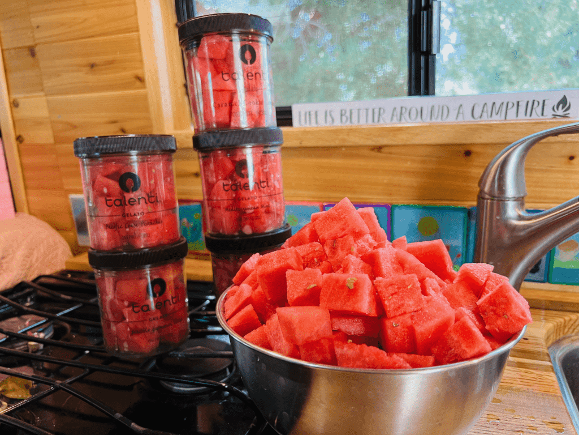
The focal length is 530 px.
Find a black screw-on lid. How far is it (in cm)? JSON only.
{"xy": [122, 144], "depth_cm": 48.0}
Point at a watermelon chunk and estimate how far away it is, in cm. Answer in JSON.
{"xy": [366, 357], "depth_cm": 35.8}
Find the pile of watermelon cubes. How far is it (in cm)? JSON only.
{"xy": [369, 297], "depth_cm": 37.8}
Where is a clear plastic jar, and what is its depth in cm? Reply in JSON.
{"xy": [228, 70], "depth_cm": 53.1}
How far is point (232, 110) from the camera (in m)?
0.542
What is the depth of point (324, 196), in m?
0.739
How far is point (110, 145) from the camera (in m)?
0.478
